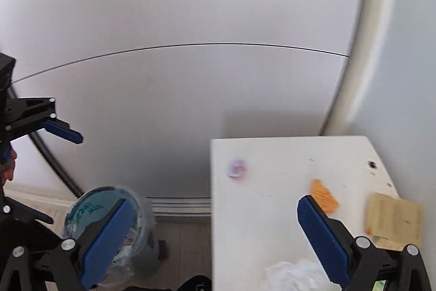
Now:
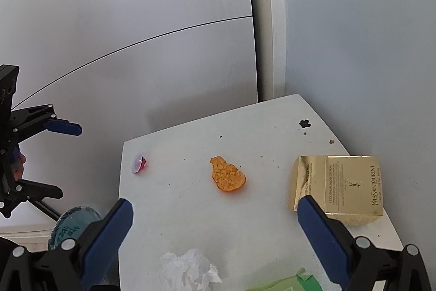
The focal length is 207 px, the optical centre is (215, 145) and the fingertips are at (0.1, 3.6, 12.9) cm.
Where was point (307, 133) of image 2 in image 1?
[374, 174]
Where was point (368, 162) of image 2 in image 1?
[416, 207]
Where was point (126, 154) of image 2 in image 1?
[218, 154]
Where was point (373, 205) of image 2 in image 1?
[416, 238]
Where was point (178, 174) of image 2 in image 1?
[277, 187]
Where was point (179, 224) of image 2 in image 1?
[280, 235]
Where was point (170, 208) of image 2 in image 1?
[271, 219]
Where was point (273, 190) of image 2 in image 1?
[354, 216]
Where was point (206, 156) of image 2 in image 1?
[301, 175]
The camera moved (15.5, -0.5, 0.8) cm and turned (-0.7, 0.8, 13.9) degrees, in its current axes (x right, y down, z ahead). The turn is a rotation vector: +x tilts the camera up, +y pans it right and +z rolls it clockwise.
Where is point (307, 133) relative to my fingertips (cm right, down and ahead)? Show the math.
Same point in image 1: (374, 174)
Lens distortion: too large to triangulate
Depth ≈ 29.6 cm
Right of the camera ≈ 14.2 cm
Down from the camera ≈ -1.7 cm
Offset = (right, down, depth) - fingertips = (14.2, -1.7, 29.6) - (0.1, 3.6, 12.9) = (14.1, -5.3, 16.7) cm
Would the fingertips close on that exact spot? no
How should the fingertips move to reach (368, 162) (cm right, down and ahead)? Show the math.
Same point in image 1: (416, 207)
Lens distortion: too large to triangulate
Depth ≈ 20.4 cm
Right of the camera ≈ 18.9 cm
Down from the camera ≈ 2.2 cm
Offset = (right, down, depth) - fingertips = (18.9, 2.2, 20.4) - (0.1, 3.6, 12.9) = (18.8, -1.4, 7.5) cm
Would the fingertips close on that exact spot? no
